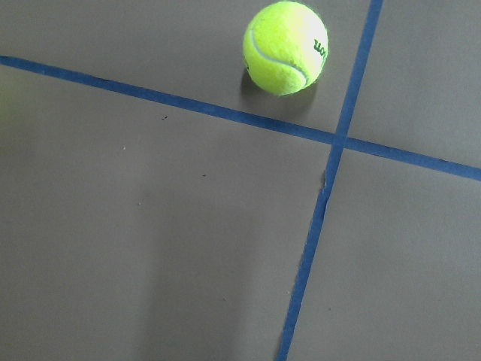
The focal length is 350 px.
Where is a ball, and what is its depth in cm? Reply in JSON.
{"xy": [284, 47], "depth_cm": 24.7}
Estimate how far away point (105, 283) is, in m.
0.331
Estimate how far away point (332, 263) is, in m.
0.309
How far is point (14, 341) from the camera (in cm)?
34.2
